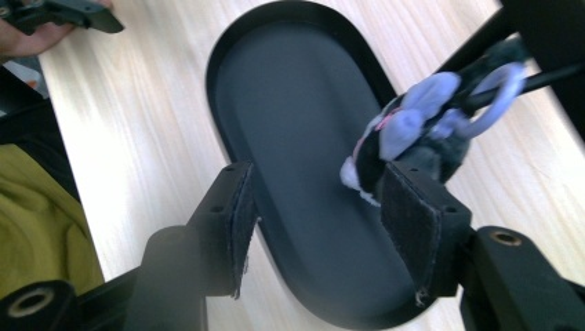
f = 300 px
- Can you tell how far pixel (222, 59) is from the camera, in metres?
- 0.288 metres
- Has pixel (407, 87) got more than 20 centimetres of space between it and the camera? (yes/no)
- Yes
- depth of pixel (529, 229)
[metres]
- 0.274 metres
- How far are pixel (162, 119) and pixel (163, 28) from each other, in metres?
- 0.095 metres
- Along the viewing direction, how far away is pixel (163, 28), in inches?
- 11.8 inches
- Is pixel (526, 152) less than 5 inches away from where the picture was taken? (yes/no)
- No
